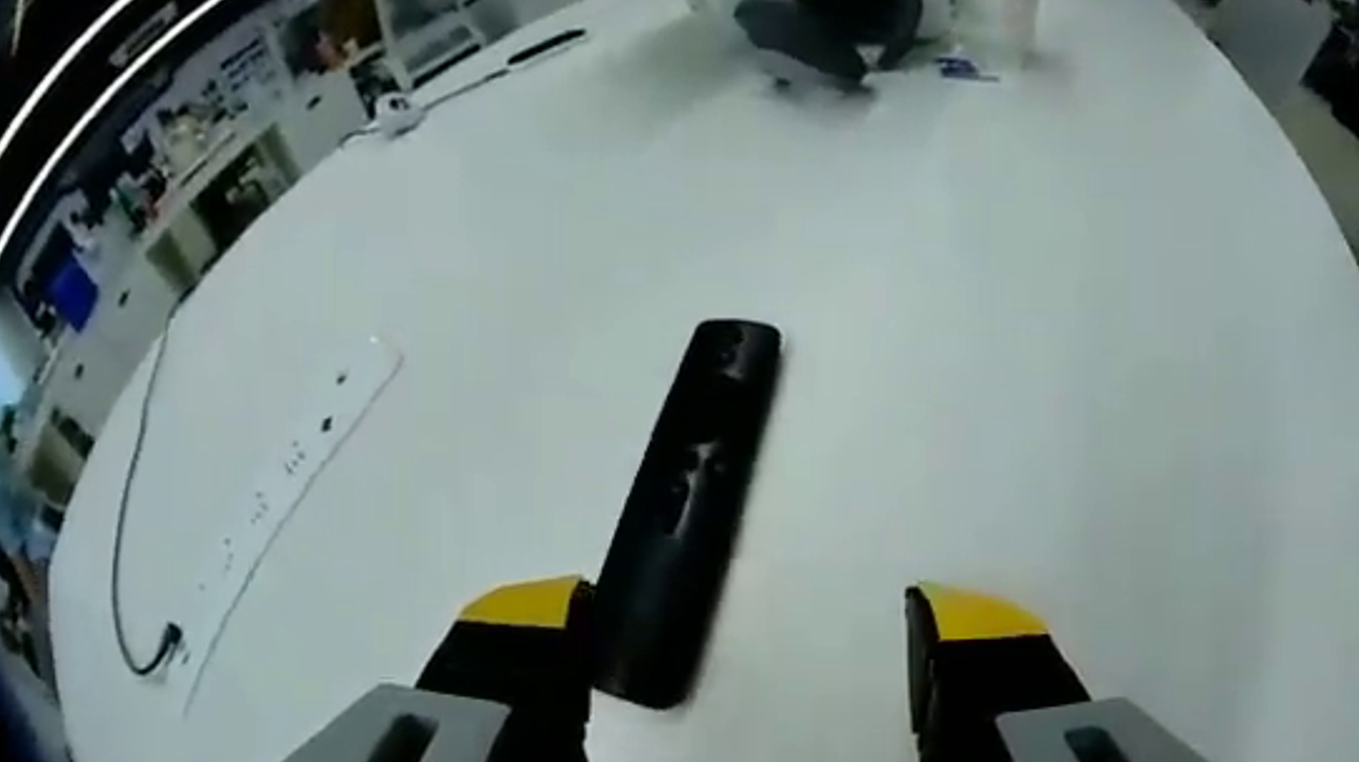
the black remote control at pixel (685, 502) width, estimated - 3.9 cm
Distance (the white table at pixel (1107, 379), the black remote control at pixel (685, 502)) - 17.8 cm
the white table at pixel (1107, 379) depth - 19.1 cm
